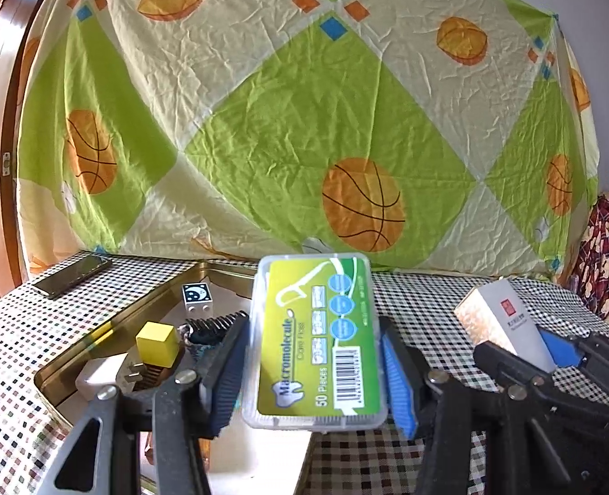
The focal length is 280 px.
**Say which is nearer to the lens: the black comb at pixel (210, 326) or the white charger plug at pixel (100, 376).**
The white charger plug

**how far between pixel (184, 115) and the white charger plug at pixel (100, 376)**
0.396 m

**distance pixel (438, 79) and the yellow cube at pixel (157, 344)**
0.571 m

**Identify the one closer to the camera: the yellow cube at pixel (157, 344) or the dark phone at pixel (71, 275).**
The yellow cube

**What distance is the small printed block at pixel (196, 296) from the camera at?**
0.294 m

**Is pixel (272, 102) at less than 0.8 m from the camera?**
Yes

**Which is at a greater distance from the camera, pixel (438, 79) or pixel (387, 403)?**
Pixel (438, 79)

